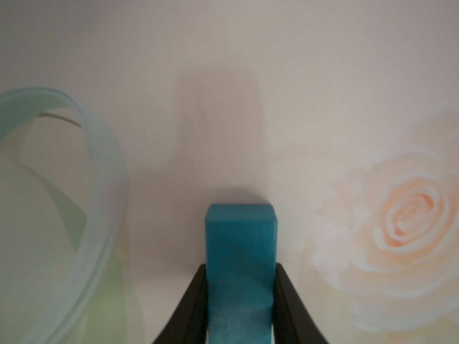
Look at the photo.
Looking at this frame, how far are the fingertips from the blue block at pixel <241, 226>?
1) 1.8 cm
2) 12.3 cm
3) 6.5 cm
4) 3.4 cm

4

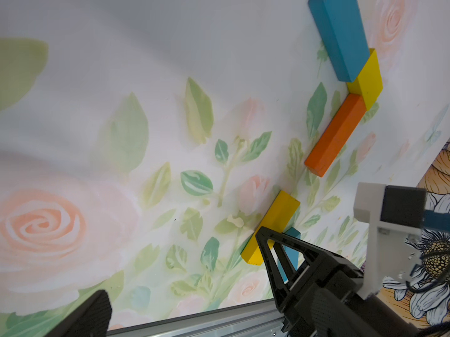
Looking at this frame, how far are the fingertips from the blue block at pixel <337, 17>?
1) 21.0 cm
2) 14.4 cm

1

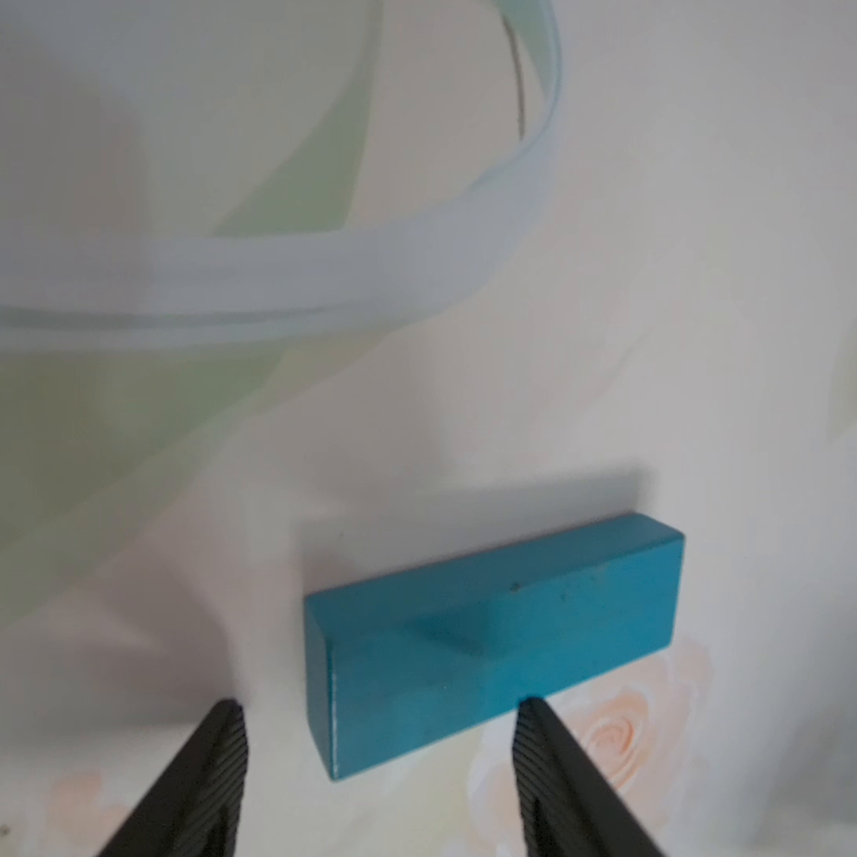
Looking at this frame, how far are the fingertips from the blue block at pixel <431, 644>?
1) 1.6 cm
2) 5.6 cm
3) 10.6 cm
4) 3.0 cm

1

